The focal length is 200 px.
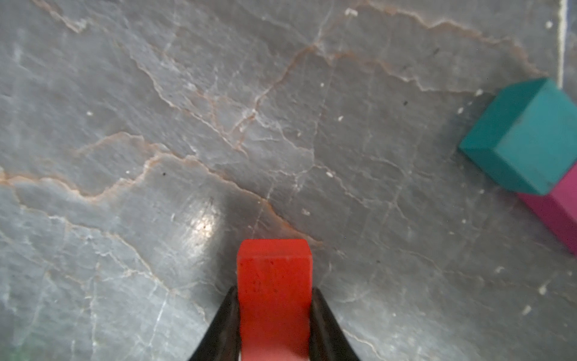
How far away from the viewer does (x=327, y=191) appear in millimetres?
88

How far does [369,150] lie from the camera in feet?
0.284

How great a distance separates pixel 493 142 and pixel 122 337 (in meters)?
0.176

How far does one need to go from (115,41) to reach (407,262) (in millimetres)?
150

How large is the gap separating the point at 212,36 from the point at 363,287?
0.394 ft

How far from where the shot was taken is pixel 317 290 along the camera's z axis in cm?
8.9

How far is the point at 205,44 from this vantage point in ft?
0.251

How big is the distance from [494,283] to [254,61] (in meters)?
0.150

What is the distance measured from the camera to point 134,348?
0.317ft

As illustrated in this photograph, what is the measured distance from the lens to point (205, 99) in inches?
3.13

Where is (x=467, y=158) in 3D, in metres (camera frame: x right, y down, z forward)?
(0.083, -0.009, 0.089)

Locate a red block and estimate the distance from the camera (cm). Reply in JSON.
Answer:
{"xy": [274, 272], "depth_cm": 7.7}

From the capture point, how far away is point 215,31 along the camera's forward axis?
0.076 m

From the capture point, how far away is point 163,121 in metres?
0.080

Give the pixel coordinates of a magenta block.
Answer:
(559, 212)

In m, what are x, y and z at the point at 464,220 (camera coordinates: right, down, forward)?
(0.086, 0.017, 0.094)

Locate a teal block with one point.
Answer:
[524, 137]
